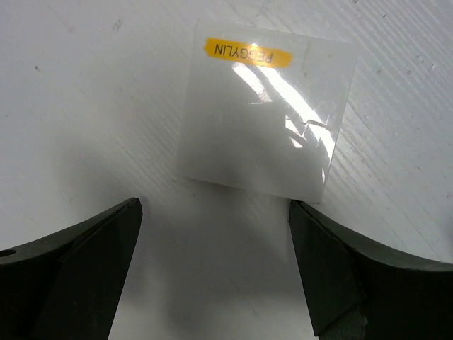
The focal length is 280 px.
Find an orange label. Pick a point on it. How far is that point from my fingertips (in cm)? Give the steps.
Where the fingertips would meet: at (214, 205), depth ~ 14.9 cm
Orange label: at (221, 49), depth ~ 13.7 cm
Ahead = object depth - fingertip depth = 13.7 - 14.9 = -1.2 cm
Right of the fingertips ~ 0.4 cm
Down from the fingertips ~ -7.8 cm
Total distance = sqrt(ahead**2 + right**2 + down**2) = sqrt((-1.2)**2 + 0.4**2 + (-7.8)**2) = 7.9 cm
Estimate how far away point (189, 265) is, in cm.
15.9
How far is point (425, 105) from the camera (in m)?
0.132
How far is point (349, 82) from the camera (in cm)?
13.4
